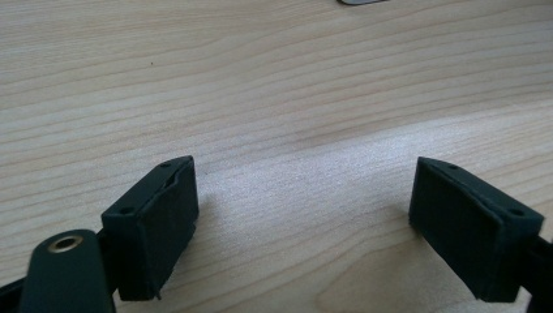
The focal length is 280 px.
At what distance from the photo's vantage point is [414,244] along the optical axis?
100 millimetres

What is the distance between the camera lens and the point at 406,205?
106 millimetres

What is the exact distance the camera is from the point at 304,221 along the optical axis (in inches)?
4.07

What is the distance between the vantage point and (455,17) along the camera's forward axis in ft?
0.522

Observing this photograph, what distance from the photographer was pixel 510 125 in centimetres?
12.4

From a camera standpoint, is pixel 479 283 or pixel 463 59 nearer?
pixel 479 283

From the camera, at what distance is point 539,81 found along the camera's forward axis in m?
0.136

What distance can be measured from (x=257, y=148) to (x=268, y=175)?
1.3cm

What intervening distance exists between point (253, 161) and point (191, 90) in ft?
0.158

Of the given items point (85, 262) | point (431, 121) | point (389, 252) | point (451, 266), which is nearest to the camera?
point (85, 262)

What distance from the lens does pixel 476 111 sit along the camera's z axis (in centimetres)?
12.8

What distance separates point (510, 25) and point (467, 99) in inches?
2.63

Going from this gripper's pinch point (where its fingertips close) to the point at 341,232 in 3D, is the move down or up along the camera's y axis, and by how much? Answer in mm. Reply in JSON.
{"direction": "down", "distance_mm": 20}

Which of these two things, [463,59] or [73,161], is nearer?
[73,161]

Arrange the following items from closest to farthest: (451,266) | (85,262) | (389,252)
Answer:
(85,262), (451,266), (389,252)

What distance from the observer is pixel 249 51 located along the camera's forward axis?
0.476ft

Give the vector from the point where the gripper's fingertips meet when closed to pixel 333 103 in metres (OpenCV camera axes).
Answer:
(0.016, -0.032, 0.016)

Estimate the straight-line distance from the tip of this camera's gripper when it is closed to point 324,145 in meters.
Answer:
0.017

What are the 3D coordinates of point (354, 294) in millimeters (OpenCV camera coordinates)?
(25, 45, 92)

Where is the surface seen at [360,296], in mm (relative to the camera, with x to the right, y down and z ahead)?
(27, 46, 92)

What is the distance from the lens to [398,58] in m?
0.144

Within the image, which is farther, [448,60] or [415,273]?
[448,60]

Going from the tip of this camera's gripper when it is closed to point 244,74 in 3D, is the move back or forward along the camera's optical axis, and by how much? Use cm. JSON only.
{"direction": "forward", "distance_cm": 2.4}

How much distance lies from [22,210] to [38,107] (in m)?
0.050

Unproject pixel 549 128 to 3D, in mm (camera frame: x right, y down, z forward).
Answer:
(120, -12, 123)

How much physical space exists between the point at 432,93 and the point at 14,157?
18.4 centimetres

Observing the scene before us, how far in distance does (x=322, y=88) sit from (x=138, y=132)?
8.5 cm
